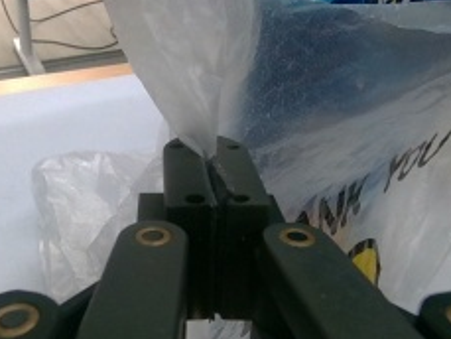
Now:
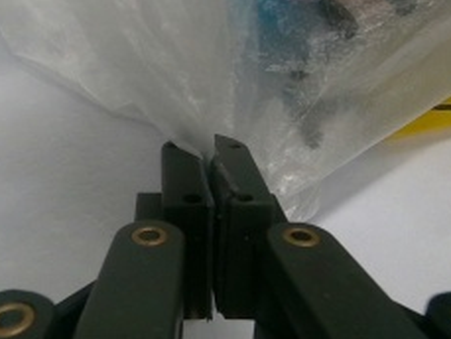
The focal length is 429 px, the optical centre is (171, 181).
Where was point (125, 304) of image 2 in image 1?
on the gripper
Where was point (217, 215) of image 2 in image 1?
on the gripper
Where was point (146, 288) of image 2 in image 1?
on the gripper
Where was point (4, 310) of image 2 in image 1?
on the gripper
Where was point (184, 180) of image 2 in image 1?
on the gripper
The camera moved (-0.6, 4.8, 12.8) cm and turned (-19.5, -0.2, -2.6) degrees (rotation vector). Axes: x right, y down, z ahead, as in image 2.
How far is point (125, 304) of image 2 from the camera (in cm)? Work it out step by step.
Same point in image 1: it moves with the camera, so can't triangulate
Estimated depth ~ 6.0 cm
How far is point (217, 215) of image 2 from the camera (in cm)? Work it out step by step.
Same point in image 1: it moves with the camera, so can't triangulate
Estimated depth ~ 8.7 cm
